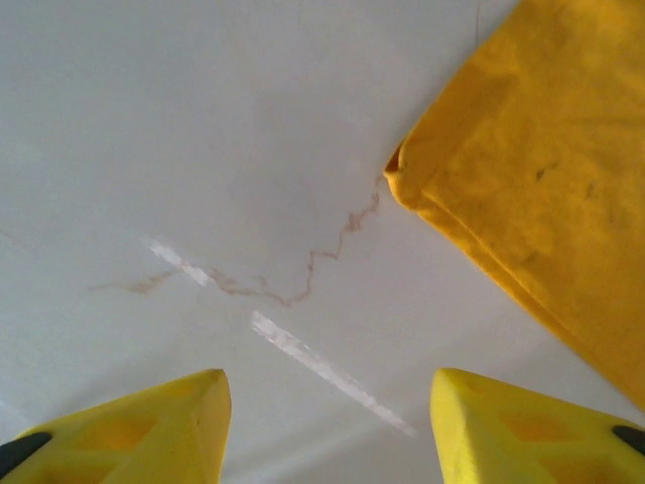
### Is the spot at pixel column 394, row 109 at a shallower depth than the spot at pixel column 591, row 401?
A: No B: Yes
B: Yes

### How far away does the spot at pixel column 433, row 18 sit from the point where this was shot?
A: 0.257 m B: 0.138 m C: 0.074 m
B: 0.138 m

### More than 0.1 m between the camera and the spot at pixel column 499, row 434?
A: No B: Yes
A: No

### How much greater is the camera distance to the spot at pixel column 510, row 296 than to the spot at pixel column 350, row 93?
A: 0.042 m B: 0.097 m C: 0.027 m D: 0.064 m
C: 0.027 m

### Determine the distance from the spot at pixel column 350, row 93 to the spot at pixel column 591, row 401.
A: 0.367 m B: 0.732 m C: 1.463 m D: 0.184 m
D: 0.184 m

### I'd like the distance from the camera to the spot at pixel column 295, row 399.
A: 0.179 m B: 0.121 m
A: 0.179 m

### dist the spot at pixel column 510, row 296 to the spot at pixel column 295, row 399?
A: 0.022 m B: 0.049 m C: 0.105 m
C: 0.105 m

